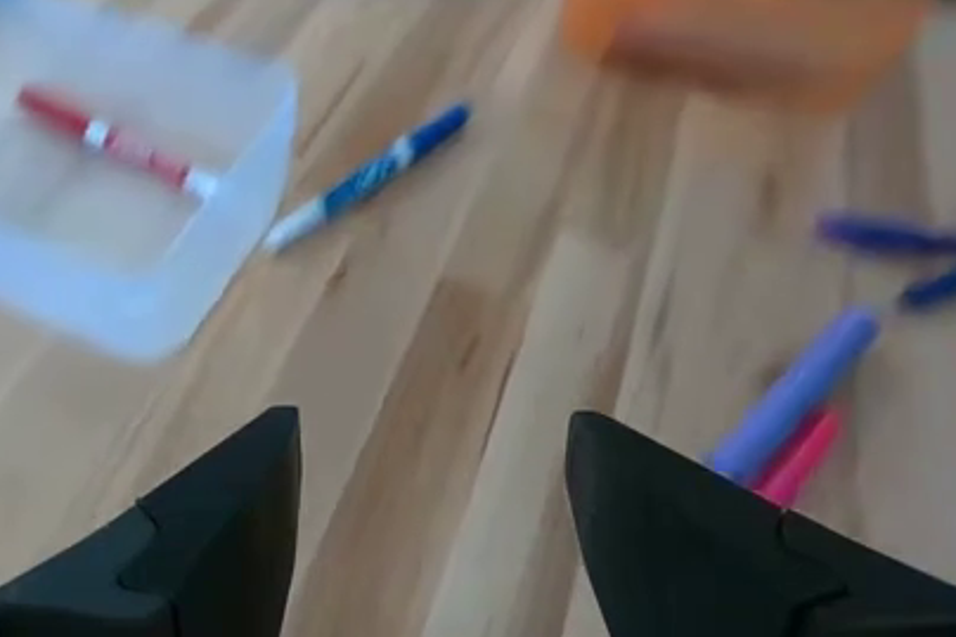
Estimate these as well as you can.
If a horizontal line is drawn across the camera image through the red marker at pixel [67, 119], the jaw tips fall below it.
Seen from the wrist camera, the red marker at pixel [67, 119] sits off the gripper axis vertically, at 0.7 inches up.
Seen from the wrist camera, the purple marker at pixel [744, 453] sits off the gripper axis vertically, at 3.6 inches down.
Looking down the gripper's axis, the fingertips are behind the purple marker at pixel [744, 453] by 6.1 inches.
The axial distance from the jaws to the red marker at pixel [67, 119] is 11.4 inches.
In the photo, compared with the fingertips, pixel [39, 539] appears lower.
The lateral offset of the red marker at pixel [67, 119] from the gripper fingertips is 6.5 inches left.
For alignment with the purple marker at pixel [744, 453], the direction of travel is right.
